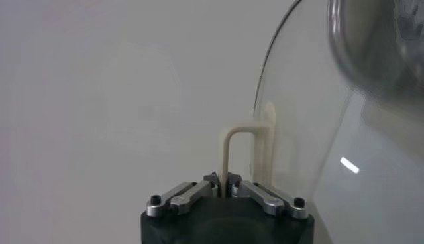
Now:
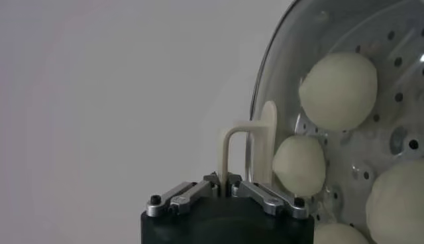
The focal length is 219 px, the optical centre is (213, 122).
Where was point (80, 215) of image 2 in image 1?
[123, 83]
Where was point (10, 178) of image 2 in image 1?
[56, 34]
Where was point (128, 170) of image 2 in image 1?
[172, 35]
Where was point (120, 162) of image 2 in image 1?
[164, 24]
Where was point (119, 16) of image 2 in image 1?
out of view
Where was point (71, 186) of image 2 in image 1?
[114, 50]
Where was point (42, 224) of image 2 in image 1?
[88, 88]
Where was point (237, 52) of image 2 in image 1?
out of view
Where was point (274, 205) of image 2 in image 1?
on the gripper
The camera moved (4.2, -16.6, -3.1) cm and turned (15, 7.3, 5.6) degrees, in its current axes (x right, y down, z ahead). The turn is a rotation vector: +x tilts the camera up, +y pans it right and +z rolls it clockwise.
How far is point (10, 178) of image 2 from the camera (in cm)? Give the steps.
In image 1: (56, 34)
Lens distortion: small
Without the rotation = (56, 34) rotated by (-15, -7.3, -5.6) degrees = (16, 107)
Shift in y = 107 - 178 = -71 px
Pixels from centre = 107 - 122 = -15 px
Depth = (focal length * move down - pixels from centre * move ahead) / shift = (219 * (-16.6) - (-15) * (-3.1)) / (-71) = (-3635.4 - 46.5) / (-71) = -3681.9 / (-71) = 51.9 cm
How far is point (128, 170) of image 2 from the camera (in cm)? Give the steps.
In image 1: (172, 35)
Lens distortion: small
Without the rotation = (172, 35) rotated by (-15, -7.3, -5.6) degrees = (140, 100)
Shift in y = 100 - 170 = -70 px
Pixels from centre = 100 - 122 = -22 px
Depth = (focal length * move down - pixels from centre * move ahead) / shift = (219 * (-16.6) - (-22) * (-3.1)) / (-70) = (-3635.4 - 68.2) / (-70) = -3703.6 / (-70) = 52.9 cm
